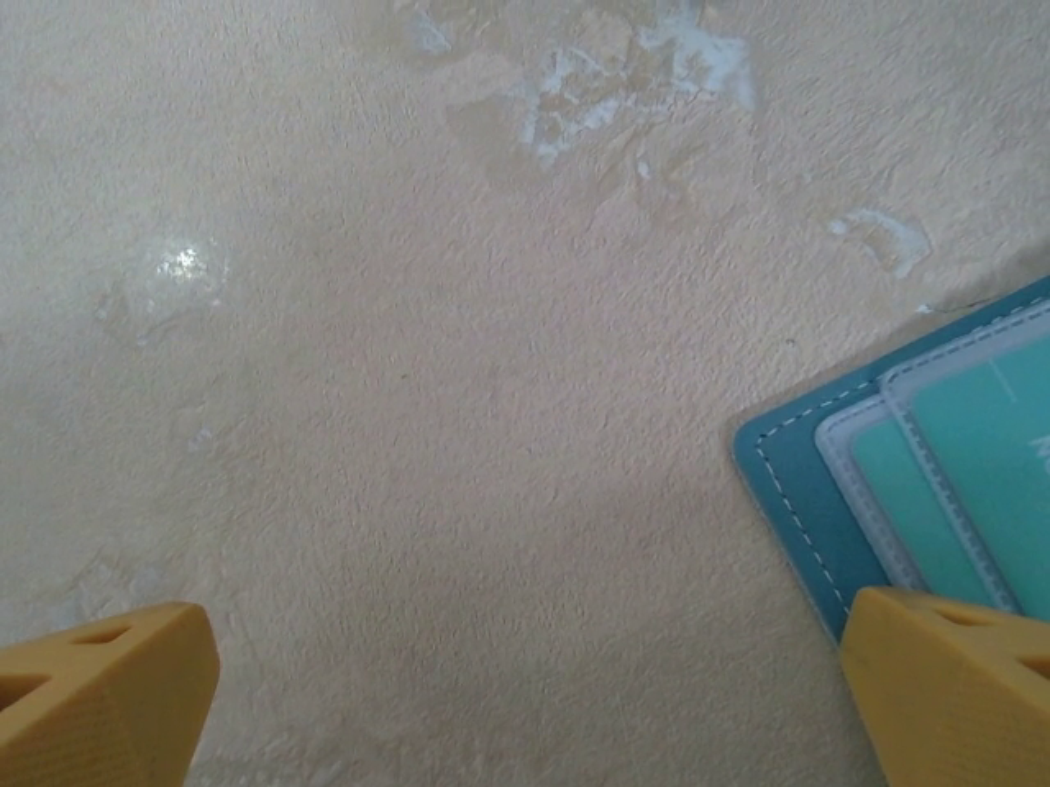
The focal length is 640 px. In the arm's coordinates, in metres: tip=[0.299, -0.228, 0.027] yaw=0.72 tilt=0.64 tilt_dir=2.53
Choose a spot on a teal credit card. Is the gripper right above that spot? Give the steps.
Teal credit card: at (972, 400)
Going straight down, the gripper lands at: (536, 608)
Gap right in the picture ≈ 0.065 m
Gap up in the picture ≈ 0.032 m
Picture right, in the arm's axes = (cos(yaw), sin(yaw)) = (cos(0.72), sin(0.72)) = (0.752, 0.659)
Picture up, in the arm's axes = (-sin(yaw), cos(yaw)) = (-0.659, 0.752)
Move = gap right × picture right + gap up × picture up = 0.065 × (0.752, 0.659) + 0.032 × (-0.659, 0.752) = (0.028, 0.067) m
Target = tip + move = (0.299, -0.228) + (0.028, 0.067) = (0.327, -0.161) m
Distance to move = √(0.028² + 0.067²) = 0.073 m
Lined up (within 0.02 m)? 0.073 ≥ 0.02, so no
